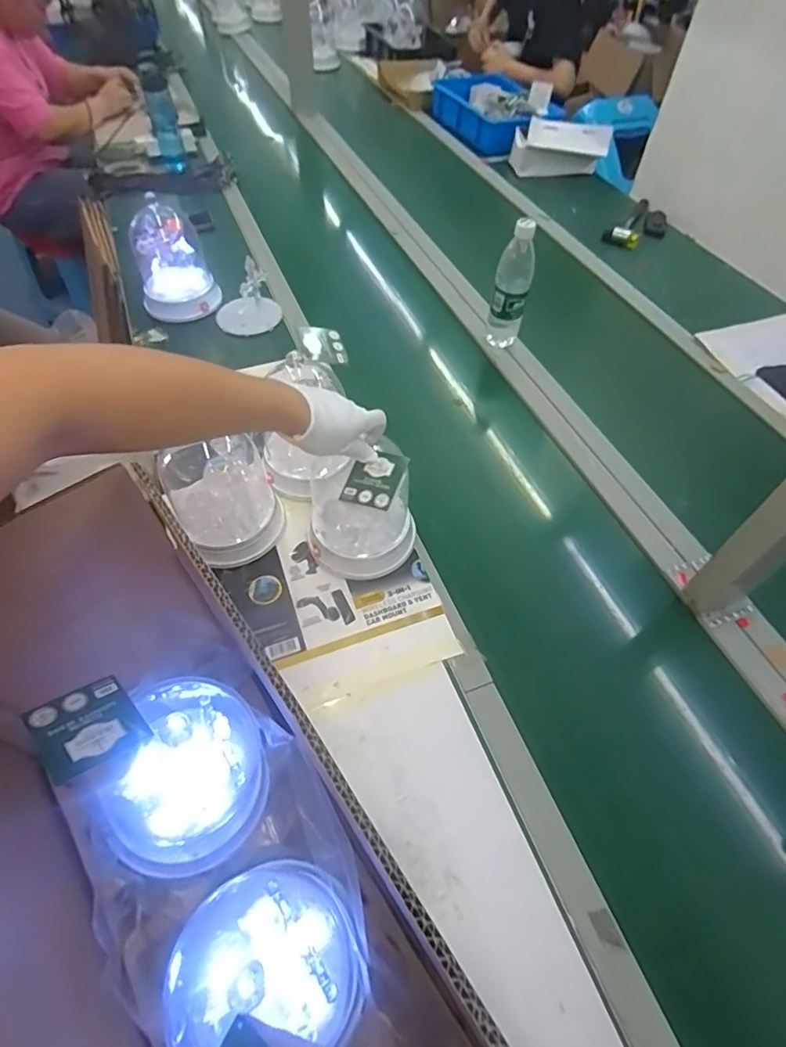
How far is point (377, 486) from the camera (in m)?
0.583
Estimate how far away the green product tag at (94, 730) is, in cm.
37.7
